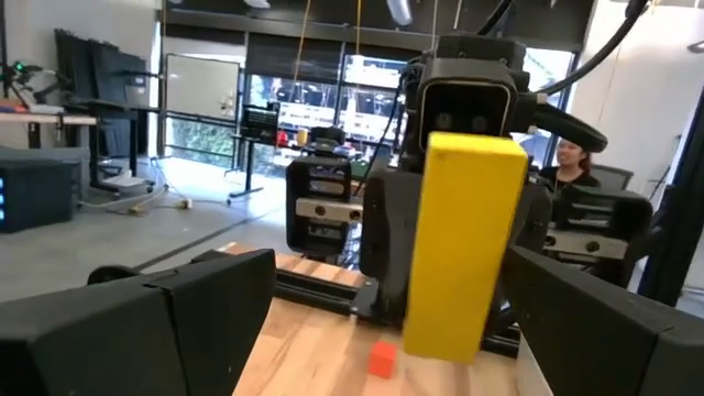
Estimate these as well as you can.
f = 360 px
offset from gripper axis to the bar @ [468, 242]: Right: 2.2 centimetres, up: 0.9 centimetres
